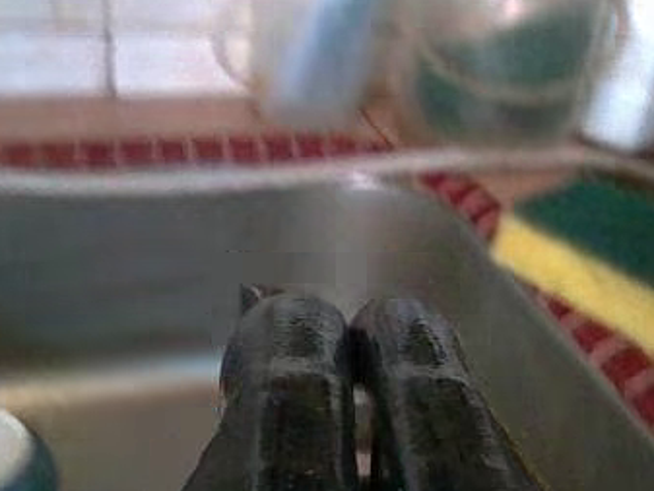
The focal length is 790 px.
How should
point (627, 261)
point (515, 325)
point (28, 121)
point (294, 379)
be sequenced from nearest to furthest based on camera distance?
point (294, 379) → point (627, 261) → point (515, 325) → point (28, 121)

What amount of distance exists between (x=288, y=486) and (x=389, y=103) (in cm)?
39.8

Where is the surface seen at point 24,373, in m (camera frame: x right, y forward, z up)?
(-0.171, 0.425, -0.072)

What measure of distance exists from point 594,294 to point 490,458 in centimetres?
26.6

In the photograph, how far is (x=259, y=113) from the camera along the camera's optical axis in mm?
452

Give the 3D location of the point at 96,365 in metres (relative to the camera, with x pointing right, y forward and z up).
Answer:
(-0.134, 0.440, -0.069)

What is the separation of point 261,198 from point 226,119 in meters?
0.061

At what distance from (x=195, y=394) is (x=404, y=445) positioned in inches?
15.81

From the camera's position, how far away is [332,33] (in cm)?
41.6

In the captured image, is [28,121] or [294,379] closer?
[294,379]

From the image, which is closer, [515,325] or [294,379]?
[294,379]

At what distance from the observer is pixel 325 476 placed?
0.065m

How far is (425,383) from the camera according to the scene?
79mm

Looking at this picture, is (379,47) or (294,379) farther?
(379,47)

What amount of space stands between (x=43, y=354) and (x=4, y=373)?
2.4cm

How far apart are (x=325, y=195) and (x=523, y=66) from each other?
119 mm

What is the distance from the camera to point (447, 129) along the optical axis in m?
0.418

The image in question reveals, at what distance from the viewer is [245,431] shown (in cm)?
7.1

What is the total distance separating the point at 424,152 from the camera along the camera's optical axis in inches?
16.79

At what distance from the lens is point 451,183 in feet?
1.374

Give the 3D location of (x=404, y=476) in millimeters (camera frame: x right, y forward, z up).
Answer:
(7, 67, -20)

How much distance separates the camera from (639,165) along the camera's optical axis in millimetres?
469

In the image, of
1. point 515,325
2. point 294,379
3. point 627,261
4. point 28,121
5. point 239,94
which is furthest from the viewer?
point 239,94
